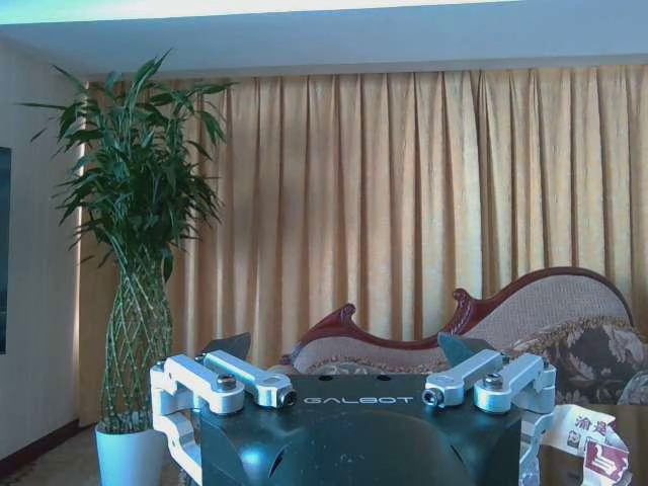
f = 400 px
Range to the point at (246,104)?
8.7 feet
I want the one farther from the camera, the point at (282,291) or the point at (285,48).
The point at (282,291)
What is the distance between the point at (246,104) and the point at (52,180), measured point to point?
4.2 feet
Work out how far the point at (52,180) is from the camera's viewpoint.
7.9 feet
Say whether the point at (531,265) is located less than 6 feet from the camera that shot this. True or false?
False
From the camera, how far is the point at (93,453)?
7.5 feet
I want to know how far the point at (383,155) is from the camera.
8.4 feet
